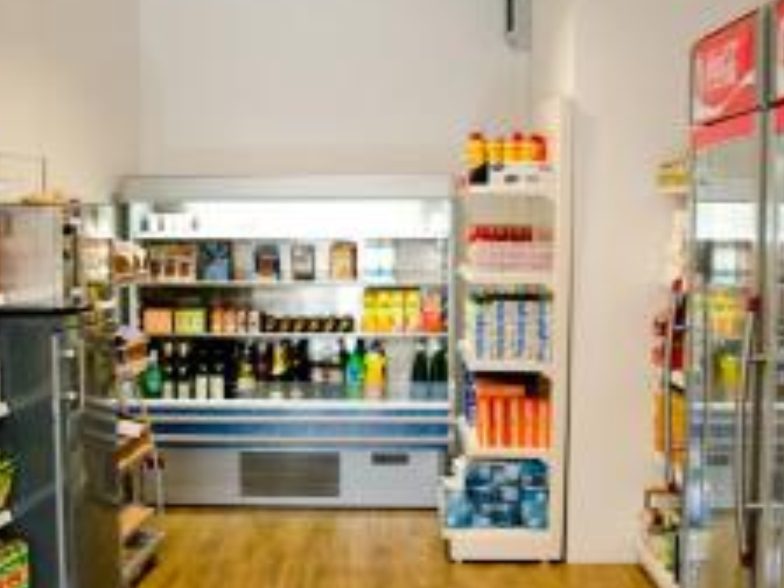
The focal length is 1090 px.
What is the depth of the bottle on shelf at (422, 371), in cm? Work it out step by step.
Edges: (421, 344), (420, 398)
Actual size ≈ 35.0 cm
Size in the image = sqrt((421 - 420)^2 + (398 - 344)^2) = 54 px
Distance = focal length * actual size / size in the image = 1090 * 35.0 / 54 = 706.5 cm
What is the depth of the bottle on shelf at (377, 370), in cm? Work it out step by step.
Edges: (377, 344), (374, 398)
Actual size ≈ 34.9 cm
Size in the image = sqrt((377 - 374)^2 + (398 - 344)^2) = 54 px
Distance = focal length * actual size / size in the image = 1090 * 34.9 / 54 = 704.5 cm
